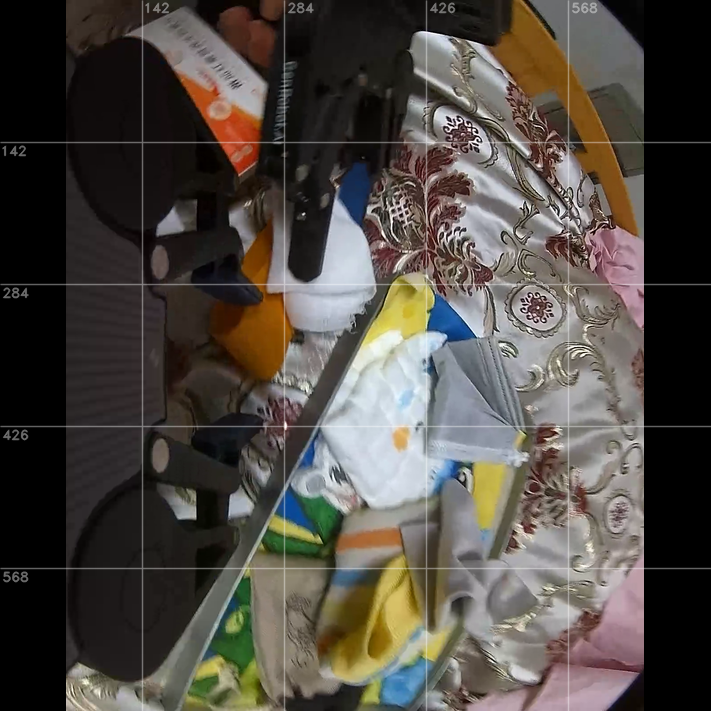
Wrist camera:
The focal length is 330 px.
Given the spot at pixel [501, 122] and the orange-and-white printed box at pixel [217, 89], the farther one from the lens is the spot at pixel [501, 122].
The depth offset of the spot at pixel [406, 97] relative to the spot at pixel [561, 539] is -93 mm.
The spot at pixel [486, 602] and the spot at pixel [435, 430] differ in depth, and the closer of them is the spot at pixel [486, 602].
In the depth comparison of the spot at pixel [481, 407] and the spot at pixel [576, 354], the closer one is the spot at pixel [481, 407].
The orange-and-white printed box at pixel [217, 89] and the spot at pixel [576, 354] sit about 394 mm from each other.
